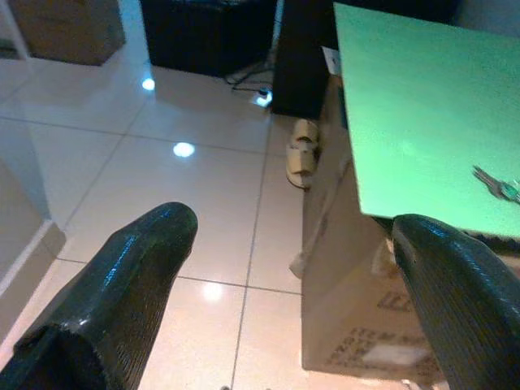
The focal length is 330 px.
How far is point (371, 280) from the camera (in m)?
0.426
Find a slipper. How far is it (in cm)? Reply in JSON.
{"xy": [301, 166], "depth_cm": 111.4}
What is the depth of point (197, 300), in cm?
84.4
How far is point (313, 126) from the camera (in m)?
1.225
